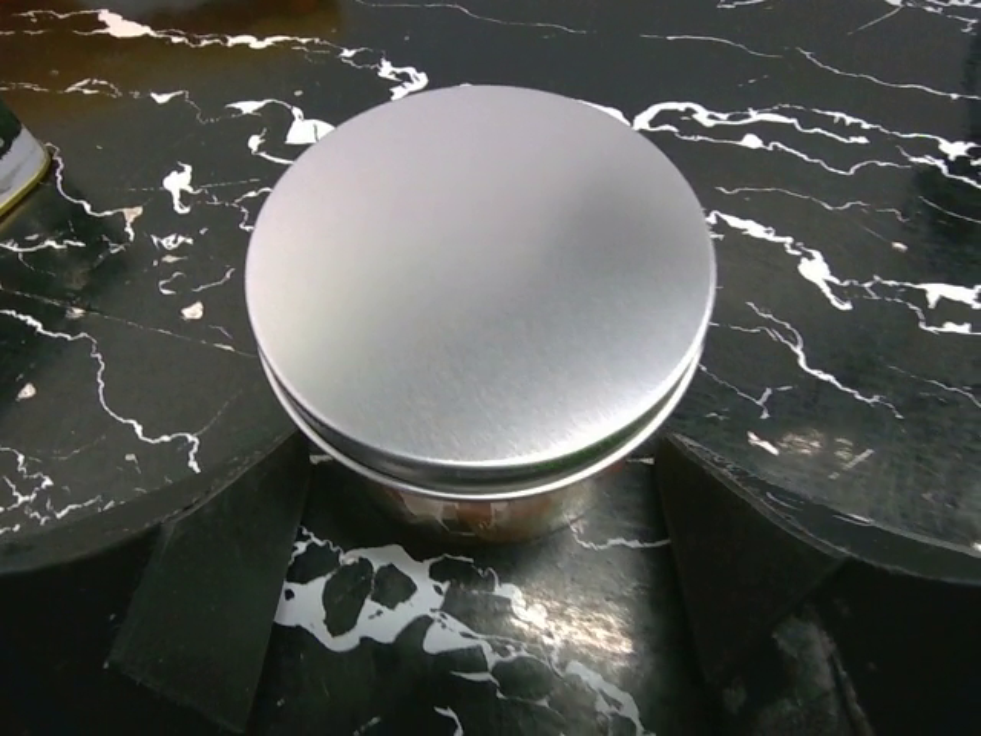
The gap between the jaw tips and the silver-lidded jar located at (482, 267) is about 62 millimeters.
